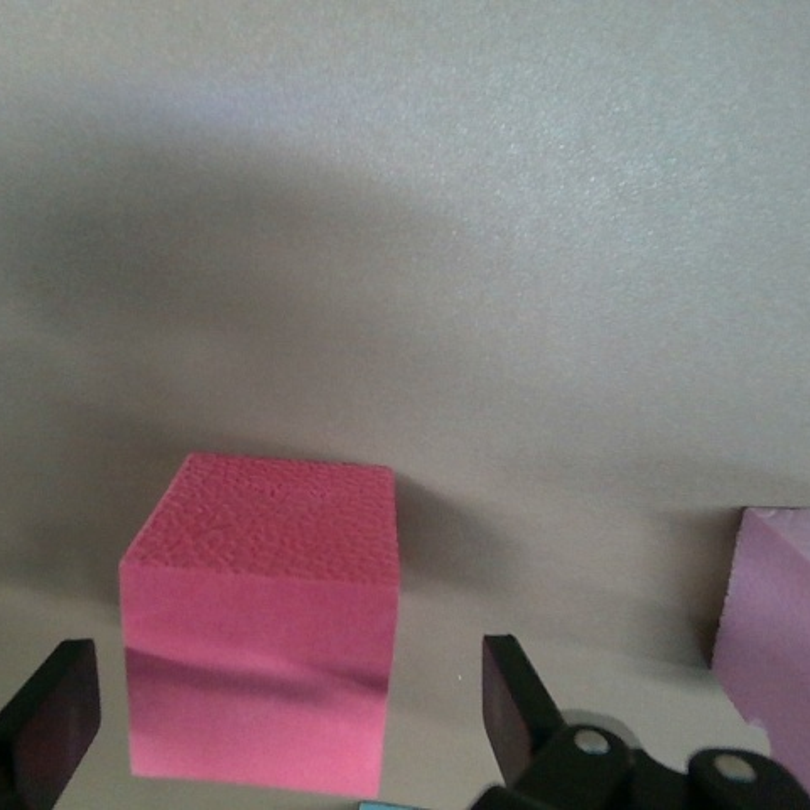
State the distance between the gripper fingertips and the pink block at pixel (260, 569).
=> The gap is 42 mm.
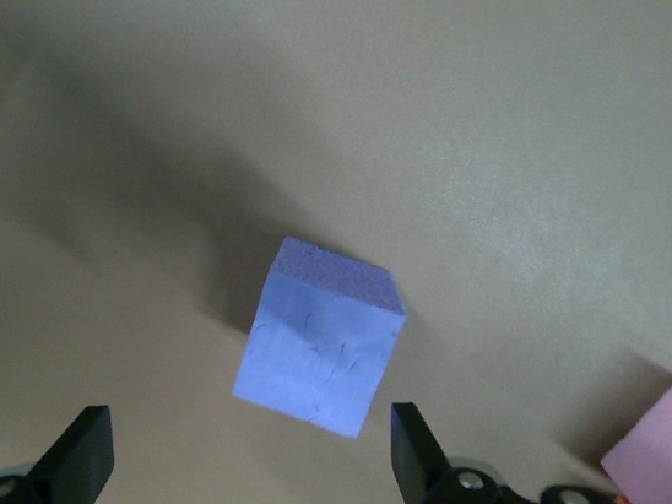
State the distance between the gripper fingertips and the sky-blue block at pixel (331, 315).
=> The gap is 49 mm.
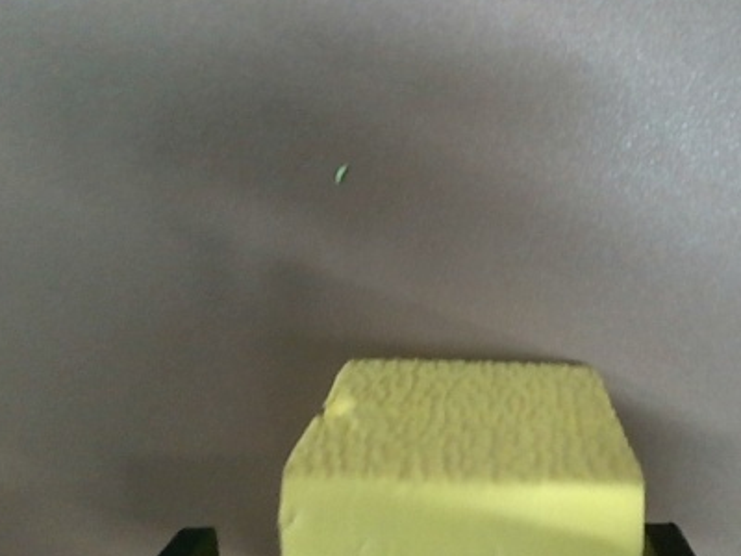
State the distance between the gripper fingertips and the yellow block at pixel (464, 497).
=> The gap is 59 mm.
